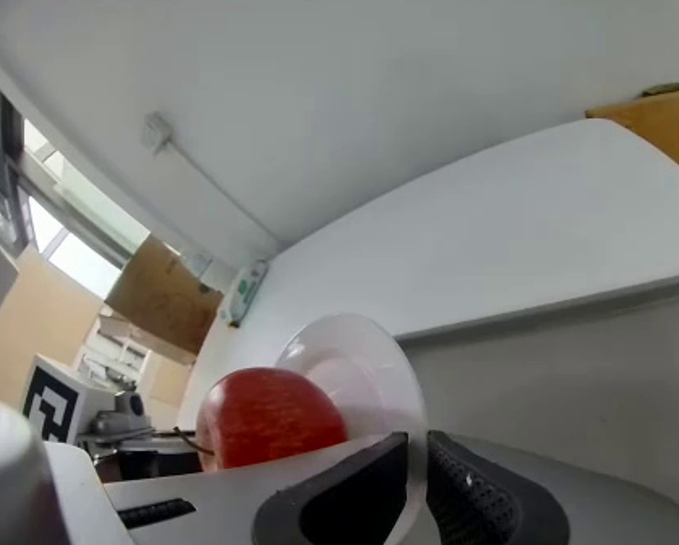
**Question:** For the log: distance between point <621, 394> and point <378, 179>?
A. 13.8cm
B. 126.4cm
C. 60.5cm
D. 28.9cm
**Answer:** C.

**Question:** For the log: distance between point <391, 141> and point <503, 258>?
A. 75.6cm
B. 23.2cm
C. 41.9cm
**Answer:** C.

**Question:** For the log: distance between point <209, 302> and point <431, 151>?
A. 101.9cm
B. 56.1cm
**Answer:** A.

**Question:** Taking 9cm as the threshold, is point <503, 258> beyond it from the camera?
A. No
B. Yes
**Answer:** B.

